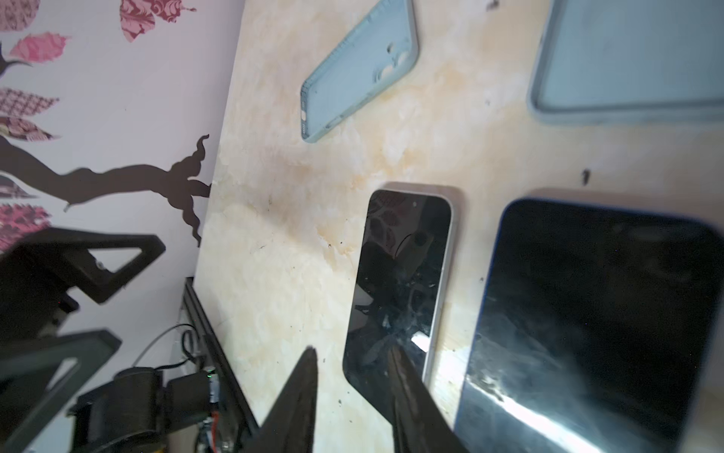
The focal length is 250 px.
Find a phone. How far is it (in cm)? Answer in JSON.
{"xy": [401, 282], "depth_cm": 17.7}
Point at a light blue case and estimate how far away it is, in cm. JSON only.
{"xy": [373, 57], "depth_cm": 22.8}
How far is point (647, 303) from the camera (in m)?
0.095
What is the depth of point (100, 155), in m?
0.490
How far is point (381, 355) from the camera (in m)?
0.183
